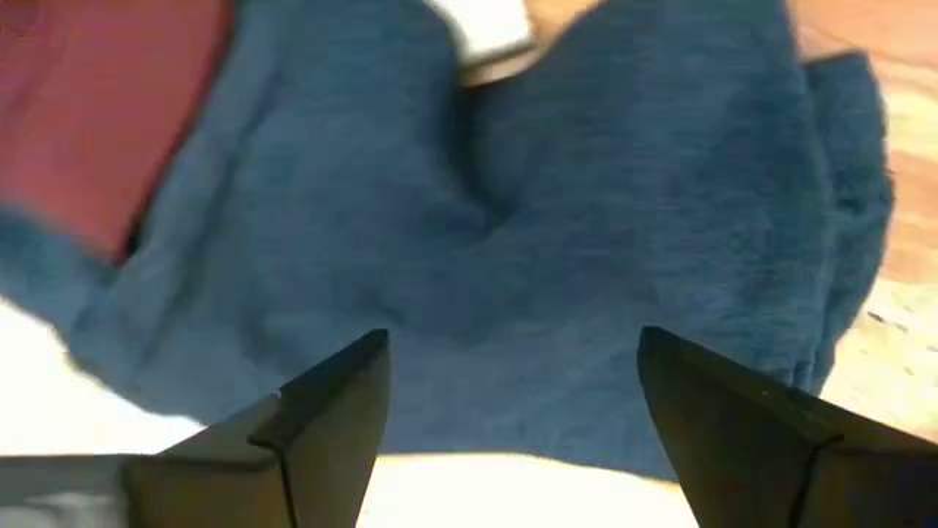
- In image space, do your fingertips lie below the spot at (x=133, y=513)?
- No.
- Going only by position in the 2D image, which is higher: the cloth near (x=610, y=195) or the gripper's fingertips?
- In the 2D image, the cloth near (x=610, y=195) appears higher than the gripper's fingertips.
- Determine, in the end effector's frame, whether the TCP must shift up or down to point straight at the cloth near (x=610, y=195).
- You'd move up.
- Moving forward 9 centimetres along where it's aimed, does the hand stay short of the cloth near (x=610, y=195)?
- no
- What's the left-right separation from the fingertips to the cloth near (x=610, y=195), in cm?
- About 3.0 centimetres right, I think.
